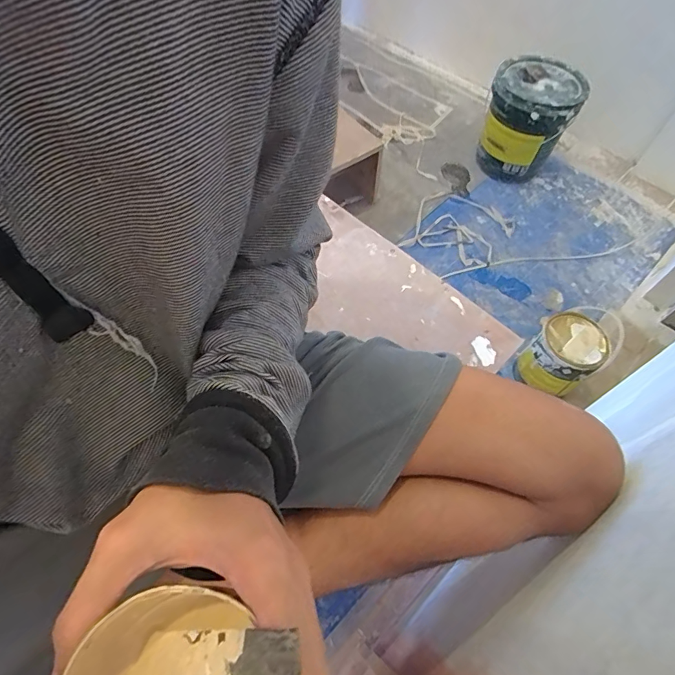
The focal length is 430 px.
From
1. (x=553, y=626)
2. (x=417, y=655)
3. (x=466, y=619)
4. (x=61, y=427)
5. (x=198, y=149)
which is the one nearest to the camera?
(x=198, y=149)

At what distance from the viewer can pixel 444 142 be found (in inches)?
61.86

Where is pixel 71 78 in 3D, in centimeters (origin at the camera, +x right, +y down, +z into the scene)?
(-10.9, -10.6, 17.7)

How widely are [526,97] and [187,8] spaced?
1.360 meters

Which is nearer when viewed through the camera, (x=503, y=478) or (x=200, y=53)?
(x=200, y=53)

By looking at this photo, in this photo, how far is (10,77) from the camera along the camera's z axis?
0.172m

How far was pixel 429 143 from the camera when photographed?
160.9cm

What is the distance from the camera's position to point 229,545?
18.1 cm

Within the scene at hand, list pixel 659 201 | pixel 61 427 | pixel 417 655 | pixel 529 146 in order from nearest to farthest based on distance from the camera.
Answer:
pixel 61 427 → pixel 417 655 → pixel 529 146 → pixel 659 201

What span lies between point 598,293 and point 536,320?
0.243 metres

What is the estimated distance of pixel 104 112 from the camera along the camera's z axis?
0.188m

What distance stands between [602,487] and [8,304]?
0.470 m

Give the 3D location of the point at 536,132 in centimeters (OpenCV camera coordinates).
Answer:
(61.0, -62.6, 132.6)

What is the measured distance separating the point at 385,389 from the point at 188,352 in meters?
0.189

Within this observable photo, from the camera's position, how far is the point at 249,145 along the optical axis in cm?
23.3

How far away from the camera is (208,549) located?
184 millimetres

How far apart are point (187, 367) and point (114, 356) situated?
5.2 cm

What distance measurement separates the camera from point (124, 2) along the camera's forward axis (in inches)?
6.65

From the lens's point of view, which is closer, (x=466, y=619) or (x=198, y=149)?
(x=198, y=149)

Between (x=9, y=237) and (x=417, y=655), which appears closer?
(x=9, y=237)

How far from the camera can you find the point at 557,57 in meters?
1.293

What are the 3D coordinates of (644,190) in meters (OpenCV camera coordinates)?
(1.086, -0.520, 1.531)

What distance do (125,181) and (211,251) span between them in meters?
0.059
